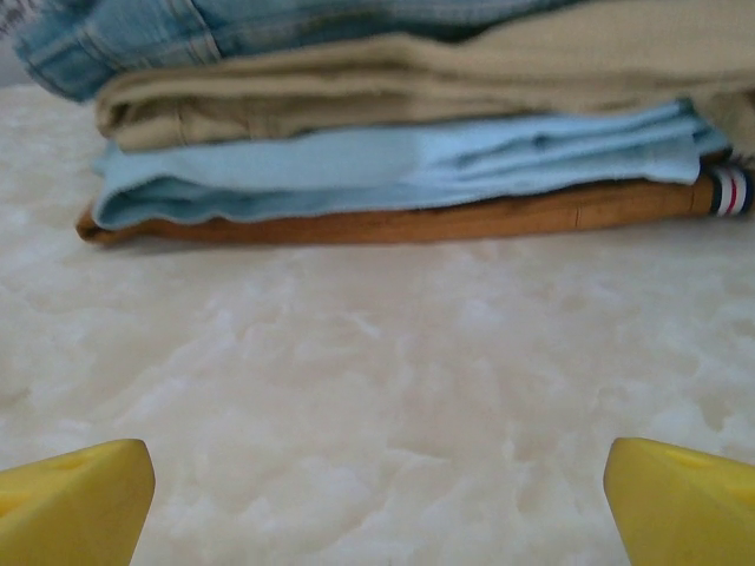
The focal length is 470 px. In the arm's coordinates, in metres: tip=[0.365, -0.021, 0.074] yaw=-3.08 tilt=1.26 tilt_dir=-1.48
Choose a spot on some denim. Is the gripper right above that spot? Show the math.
Denim: at (118, 35)
Where the gripper would land: (396, 560)
Error right in the picture ≈ -0.113 m
Error up in the picture ≈ 0.181 m
Picture right, in the arm's axes = (cos(yaw), sin(yaw)) = (cos(-3.08), sin(-3.08)) = (-0.998, -0.062)
Picture up, in the arm's axes = (-sin(yaw), cos(yaw)) = (0.062, -0.998)
Move = error right * picture right + error up * picture up = -0.113 * (-0.998, -0.062) + 0.181 * (0.062, -0.998) = (0.124, -0.174) m
Target = tip + move = (0.365, -0.021) + (0.124, -0.174) = (0.489, -0.195) m
Distance to move = sqrt(0.124^2 + (-0.174)^2) = 0.214 m
Lined up (within 0.02 m)? 0.214 >= 0.02, so no
